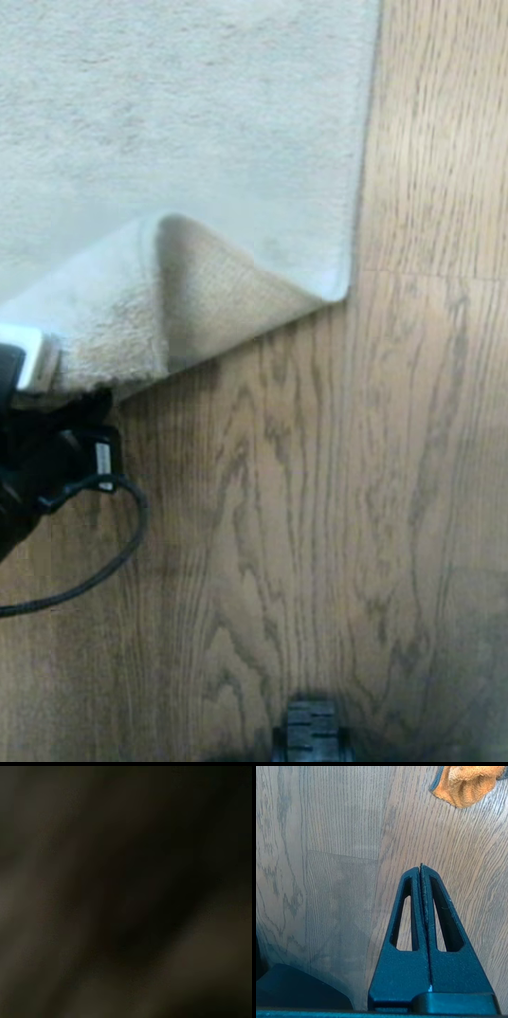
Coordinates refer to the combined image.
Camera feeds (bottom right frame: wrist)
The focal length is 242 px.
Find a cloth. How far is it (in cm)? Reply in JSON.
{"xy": [470, 774], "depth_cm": 29.8}
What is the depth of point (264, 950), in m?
0.513
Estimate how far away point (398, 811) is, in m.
0.401
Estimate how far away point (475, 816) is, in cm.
39.9
